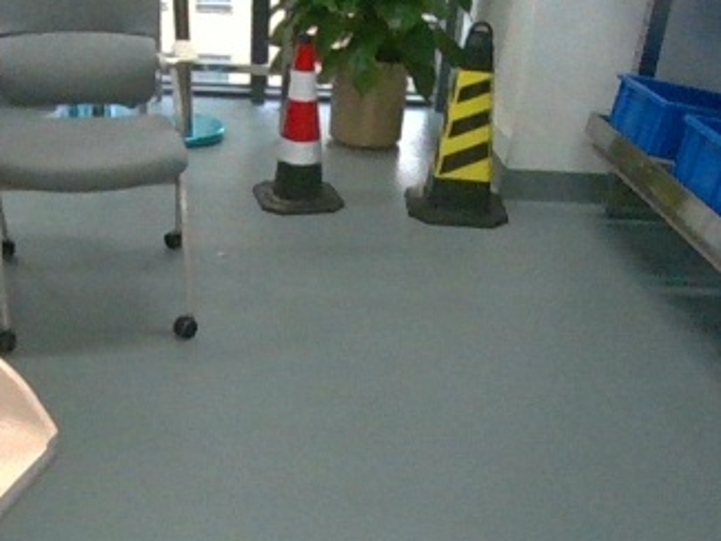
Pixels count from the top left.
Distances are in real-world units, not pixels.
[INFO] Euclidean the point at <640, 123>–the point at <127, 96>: 1.53 m.
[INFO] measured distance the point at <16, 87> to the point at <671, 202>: 1.77 m.
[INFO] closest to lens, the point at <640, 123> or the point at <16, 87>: The point at <16, 87>.
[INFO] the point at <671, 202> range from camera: 2.54 m.
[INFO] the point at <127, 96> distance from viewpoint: 2.33 m.
